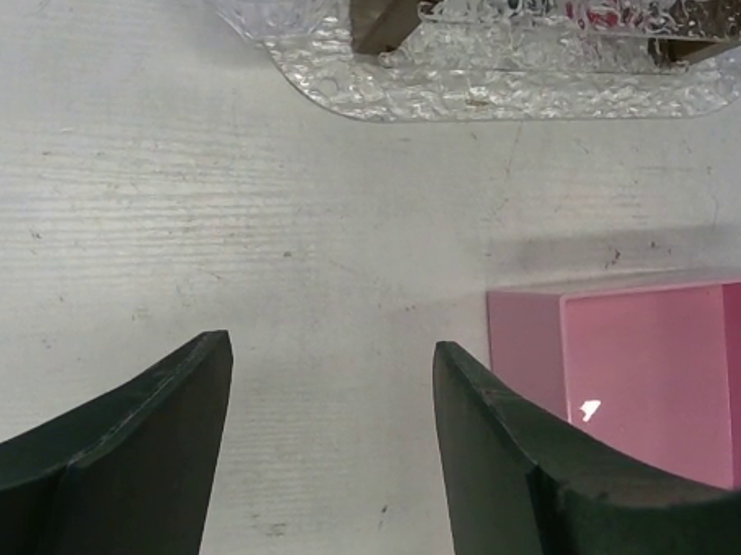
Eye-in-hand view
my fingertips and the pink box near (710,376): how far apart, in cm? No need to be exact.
It's 30 cm.
